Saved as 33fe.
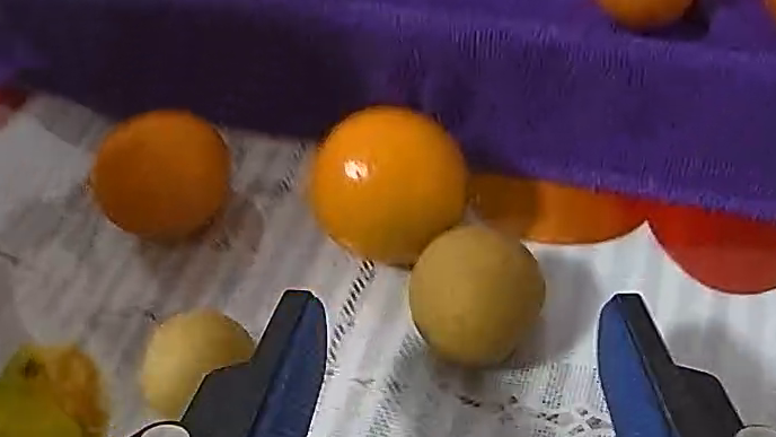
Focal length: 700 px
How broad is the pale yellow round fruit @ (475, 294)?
My estimate is 0.027 m.
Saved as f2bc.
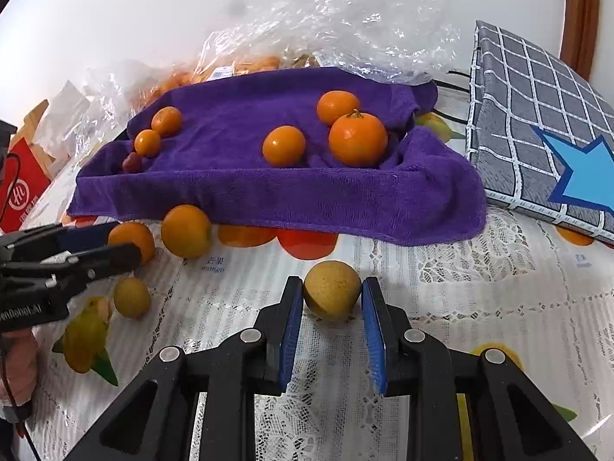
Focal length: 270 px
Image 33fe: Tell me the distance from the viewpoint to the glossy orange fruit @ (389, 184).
Around 0.141 m.
